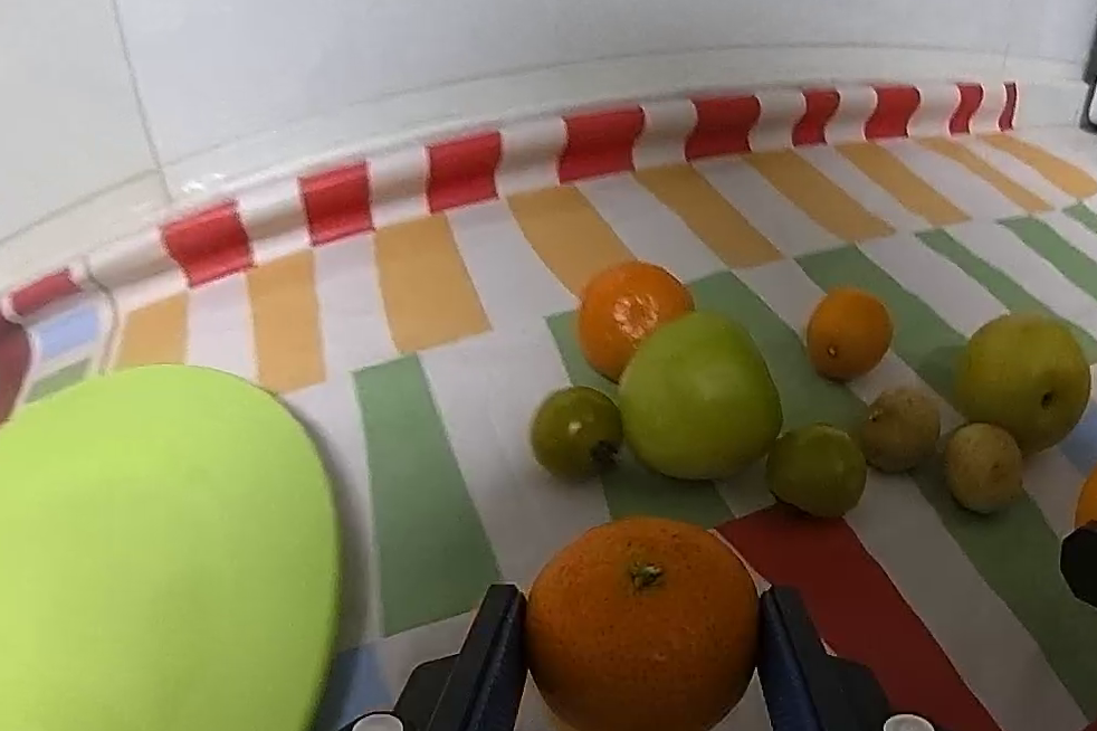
Does the green apple near 695,391 measure less than 3 cm from side to side? Yes or no?
Answer: no
Looking at this photo, what's the depth of the lime-green plate? Tell me briefly.
Answer: Roughly 16.6 cm.
Please determine how far apart the lime-green plate near 112,594 and the green apple near 695,391 are. Tell me briefly.
Answer: I'd say 19.4 cm.
